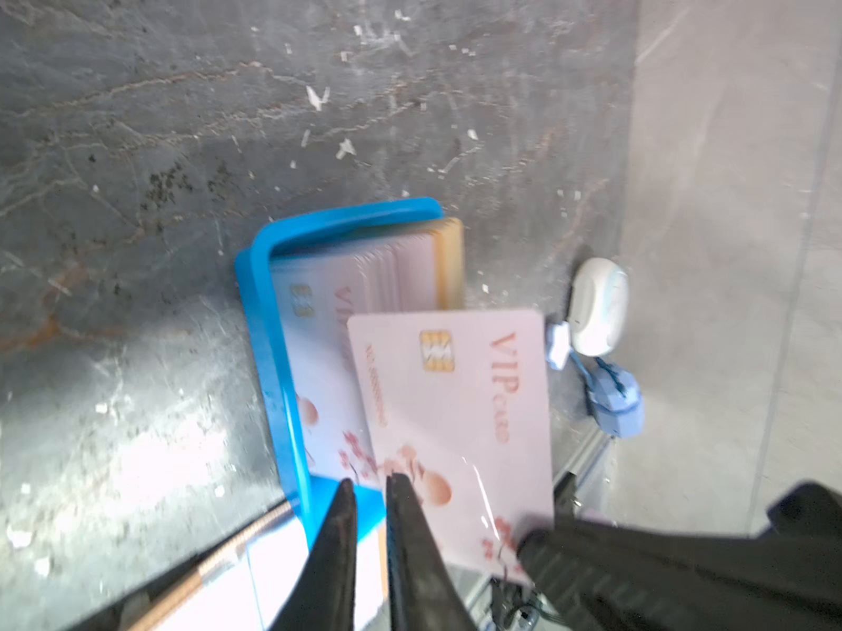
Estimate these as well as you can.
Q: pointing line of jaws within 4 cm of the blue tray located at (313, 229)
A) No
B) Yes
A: A) No
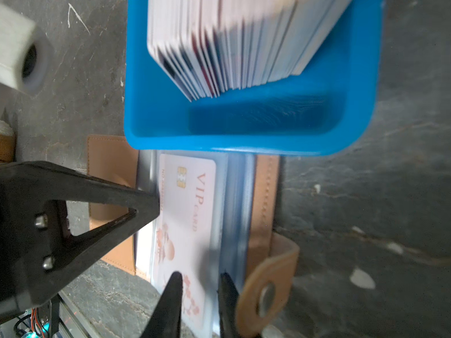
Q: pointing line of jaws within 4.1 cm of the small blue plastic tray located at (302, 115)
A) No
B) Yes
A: A) No
